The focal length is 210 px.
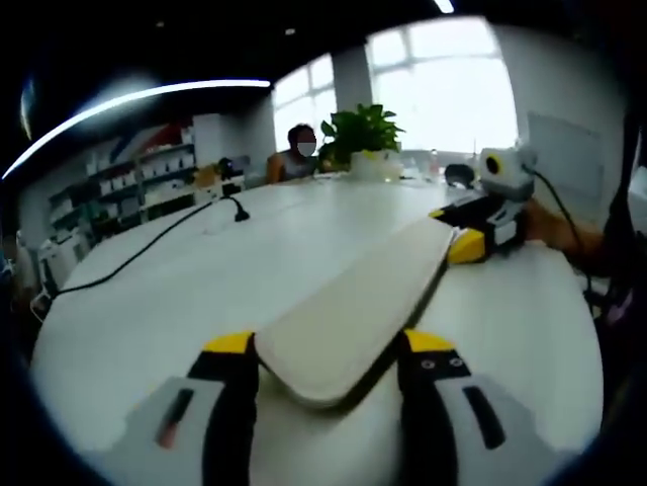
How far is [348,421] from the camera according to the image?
0.239 ft

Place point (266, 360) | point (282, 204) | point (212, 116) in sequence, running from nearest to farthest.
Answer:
point (266, 360) → point (282, 204) → point (212, 116)

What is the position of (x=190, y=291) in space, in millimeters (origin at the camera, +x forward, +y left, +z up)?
(191, 151, -55)

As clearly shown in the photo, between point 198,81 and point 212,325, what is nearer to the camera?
point 212,325

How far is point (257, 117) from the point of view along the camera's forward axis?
13.137 ft

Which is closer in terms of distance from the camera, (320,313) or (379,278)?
(320,313)

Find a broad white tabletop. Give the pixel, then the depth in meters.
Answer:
[253,253], 0.272 meters

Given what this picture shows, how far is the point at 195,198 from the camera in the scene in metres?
2.257

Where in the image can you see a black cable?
(128, 261)

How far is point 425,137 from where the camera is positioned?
2.032 meters

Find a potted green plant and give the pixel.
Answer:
(359, 137)

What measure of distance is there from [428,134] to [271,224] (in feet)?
7.634

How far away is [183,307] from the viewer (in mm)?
163

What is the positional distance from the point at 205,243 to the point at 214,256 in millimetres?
81

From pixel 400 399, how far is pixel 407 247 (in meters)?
0.134

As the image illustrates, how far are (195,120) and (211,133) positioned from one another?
0.538m

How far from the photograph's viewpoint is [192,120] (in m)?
3.491

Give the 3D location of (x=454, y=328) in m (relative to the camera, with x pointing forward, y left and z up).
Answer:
(0.120, -0.087, -0.061)

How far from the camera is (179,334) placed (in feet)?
0.421

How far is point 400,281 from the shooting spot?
0.138m
